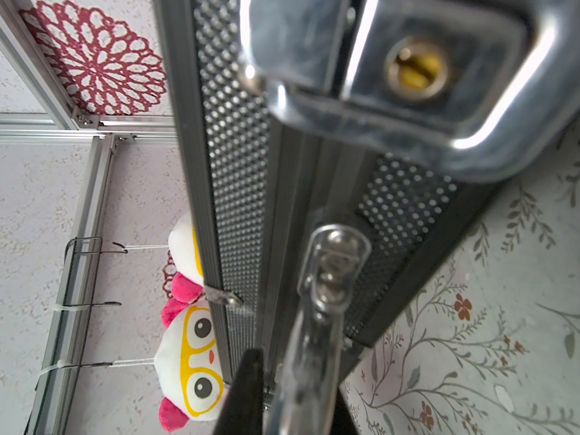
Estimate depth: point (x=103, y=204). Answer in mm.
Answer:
around 528 mm
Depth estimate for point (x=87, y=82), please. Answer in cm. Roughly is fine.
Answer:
around 50 cm
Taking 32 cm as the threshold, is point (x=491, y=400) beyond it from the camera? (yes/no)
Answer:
no
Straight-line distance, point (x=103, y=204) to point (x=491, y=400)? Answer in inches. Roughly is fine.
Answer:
around 21 in
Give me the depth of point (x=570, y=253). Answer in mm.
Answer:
around 132 mm
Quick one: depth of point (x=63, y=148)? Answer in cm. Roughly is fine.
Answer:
around 56 cm
